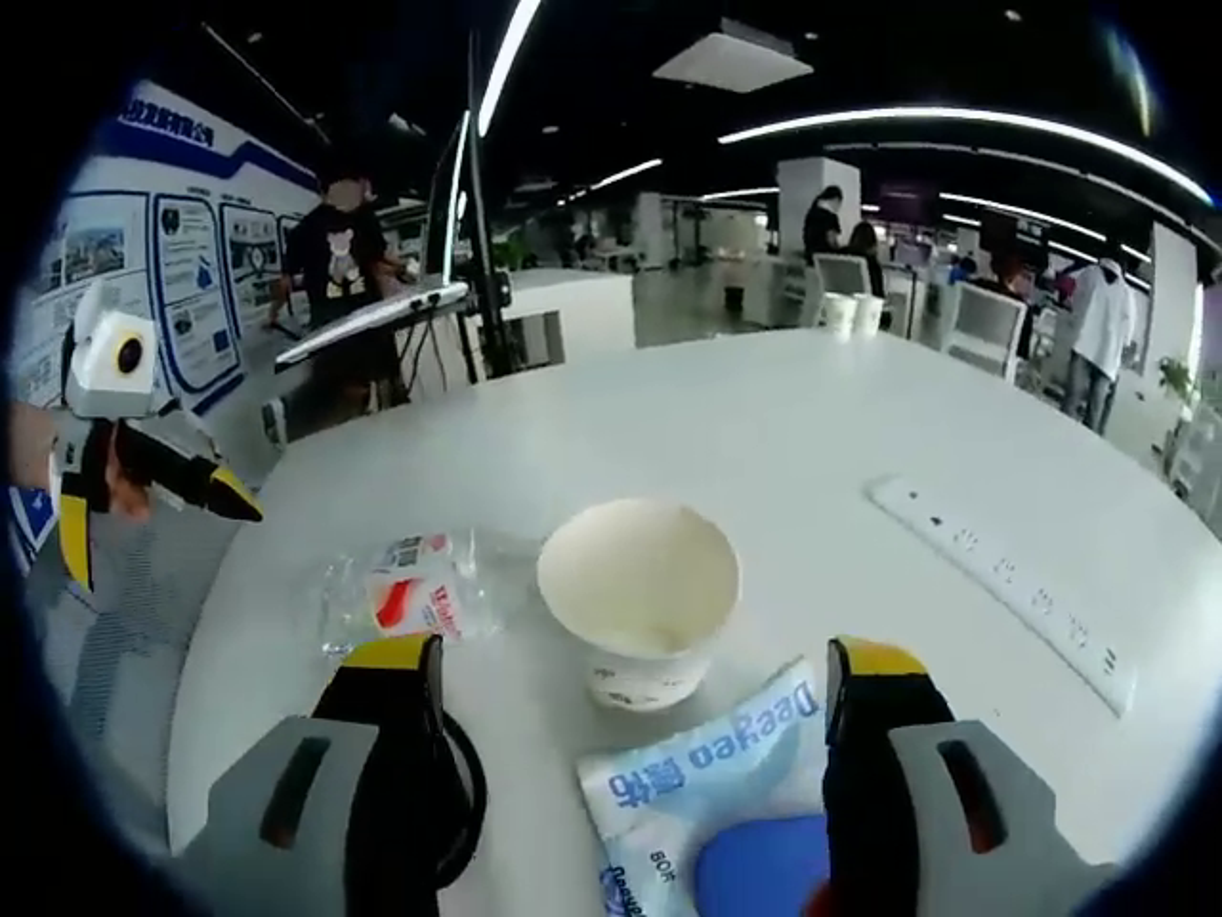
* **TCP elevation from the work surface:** 6.2 centimeters
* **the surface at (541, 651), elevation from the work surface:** 0.0 centimeters
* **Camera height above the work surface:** 17.7 centimeters
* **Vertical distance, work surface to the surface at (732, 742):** 2.2 centimeters
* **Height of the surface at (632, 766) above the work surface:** 2.2 centimeters
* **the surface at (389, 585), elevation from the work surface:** 5.3 centimeters
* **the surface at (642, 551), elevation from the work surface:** 6.4 centimeters
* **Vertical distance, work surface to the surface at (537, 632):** 0.0 centimeters
